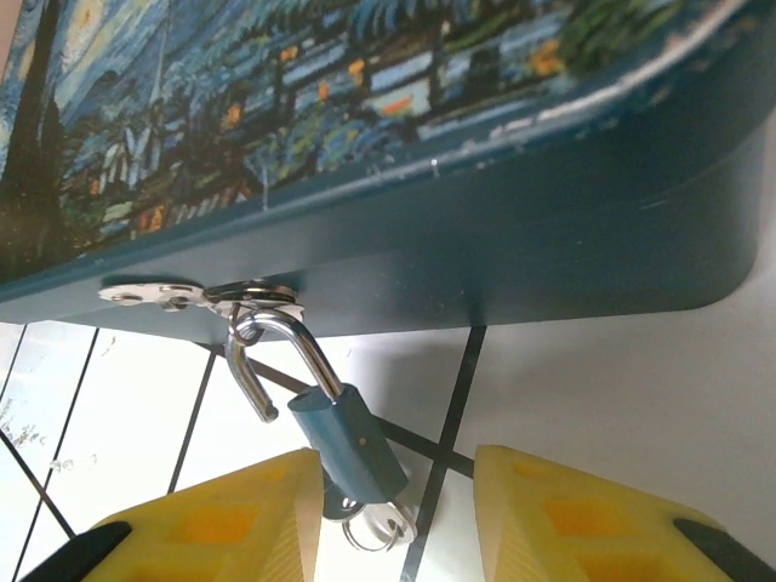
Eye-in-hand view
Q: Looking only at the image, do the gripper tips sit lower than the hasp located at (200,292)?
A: yes
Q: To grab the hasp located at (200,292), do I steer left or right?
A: left
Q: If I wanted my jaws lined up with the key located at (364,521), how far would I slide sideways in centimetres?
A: 0.8 to the left
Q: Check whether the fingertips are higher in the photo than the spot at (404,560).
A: yes
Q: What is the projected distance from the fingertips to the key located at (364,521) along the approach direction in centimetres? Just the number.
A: 1.4
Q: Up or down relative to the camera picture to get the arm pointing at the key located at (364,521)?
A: down
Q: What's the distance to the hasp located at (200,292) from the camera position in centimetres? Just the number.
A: 7.9
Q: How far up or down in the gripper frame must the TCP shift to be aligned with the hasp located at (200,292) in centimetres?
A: 3.8 up
